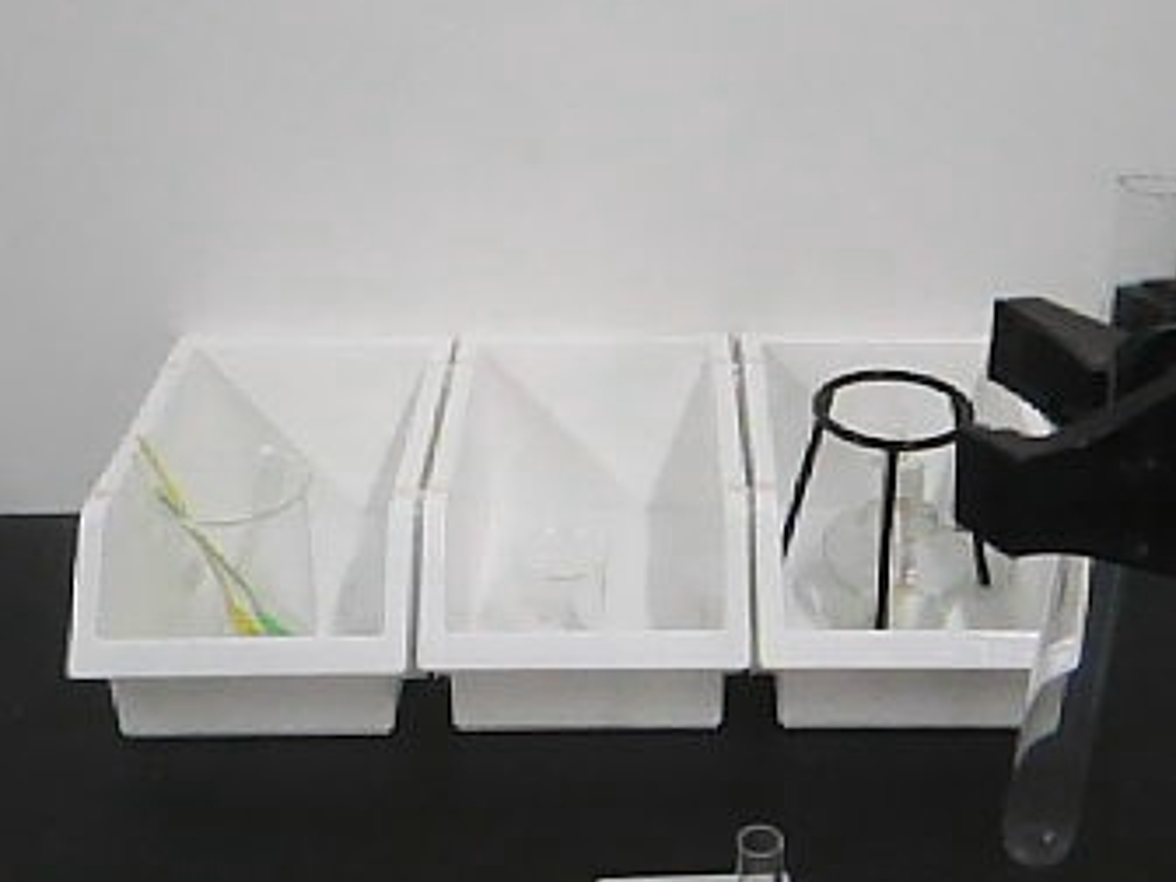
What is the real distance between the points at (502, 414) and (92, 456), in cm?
24.3
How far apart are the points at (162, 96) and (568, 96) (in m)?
0.216
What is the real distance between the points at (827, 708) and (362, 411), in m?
0.326
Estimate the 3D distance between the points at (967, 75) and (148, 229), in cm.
45.2
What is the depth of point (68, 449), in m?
1.008
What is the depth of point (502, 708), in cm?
82.3
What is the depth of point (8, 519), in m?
1.023
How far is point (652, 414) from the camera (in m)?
0.987
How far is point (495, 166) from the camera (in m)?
0.940
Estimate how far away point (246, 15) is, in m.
0.898
